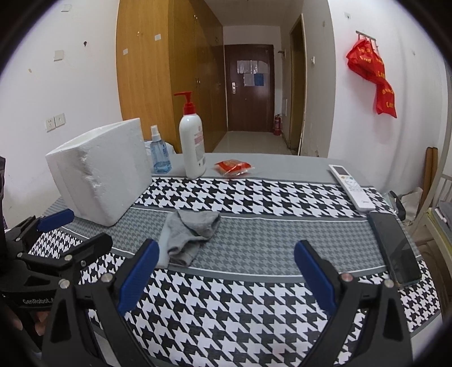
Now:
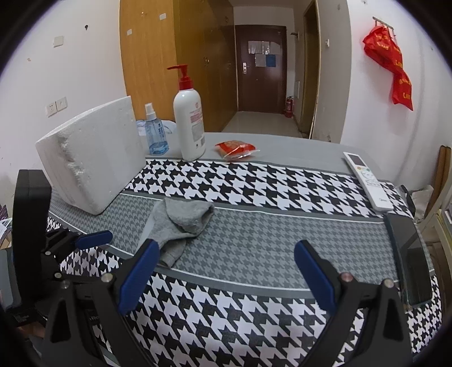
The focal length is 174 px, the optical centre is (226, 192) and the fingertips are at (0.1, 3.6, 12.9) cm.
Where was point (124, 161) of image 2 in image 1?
[134, 177]
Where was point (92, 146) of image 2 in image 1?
[108, 162]
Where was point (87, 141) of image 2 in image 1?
[103, 157]
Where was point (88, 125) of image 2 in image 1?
[105, 142]
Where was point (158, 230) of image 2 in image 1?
[176, 235]
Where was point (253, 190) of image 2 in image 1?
[252, 201]
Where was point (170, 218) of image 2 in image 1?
[185, 224]
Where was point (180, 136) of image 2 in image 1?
[185, 156]
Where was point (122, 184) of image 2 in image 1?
[132, 199]
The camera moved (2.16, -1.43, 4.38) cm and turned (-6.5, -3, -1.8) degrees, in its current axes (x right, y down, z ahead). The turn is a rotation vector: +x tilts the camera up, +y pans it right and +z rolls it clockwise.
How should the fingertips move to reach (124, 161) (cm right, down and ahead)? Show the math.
Same point in image 1: (134, 177)
Lens distortion: too large to triangulate
Estimated depth ≈ 28.6 cm
Right of the camera ≈ -19.4 cm
Down from the camera ≈ -6.0 cm
From the fingertips = (right, down, depth) − fingertips = (-19.4, -6.0, 28.6) − (0.1, 3.6, 12.9) = (-19.5, -9.6, 15.7) cm
Between the fingers? no
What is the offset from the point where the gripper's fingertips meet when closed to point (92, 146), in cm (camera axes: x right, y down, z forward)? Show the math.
Same point in image 1: (108, 162)
Lens distortion: too large to triangulate
Estimated depth ≈ 20.4 cm
Right of the camera ≈ -20.9 cm
Down from the camera ≈ -7.2 cm
From the fingertips = (right, down, depth) − fingertips = (-20.9, -7.2, 20.4) − (0.1, 3.6, 12.9) = (-21.0, -10.8, 7.5) cm
Between the fingers? no
